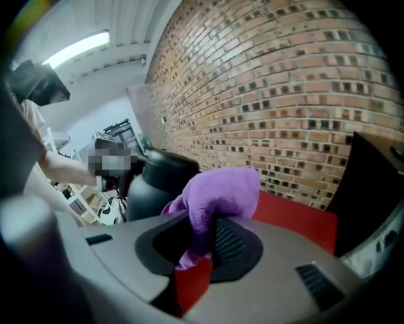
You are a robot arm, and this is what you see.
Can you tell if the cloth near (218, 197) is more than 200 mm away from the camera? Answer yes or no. no
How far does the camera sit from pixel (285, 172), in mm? roughly 518 mm
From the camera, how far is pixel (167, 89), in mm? roughly 1096 mm
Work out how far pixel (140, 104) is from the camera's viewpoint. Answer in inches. roughly 109.5 in
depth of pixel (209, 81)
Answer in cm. roughly 62.4 cm
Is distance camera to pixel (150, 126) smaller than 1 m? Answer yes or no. no
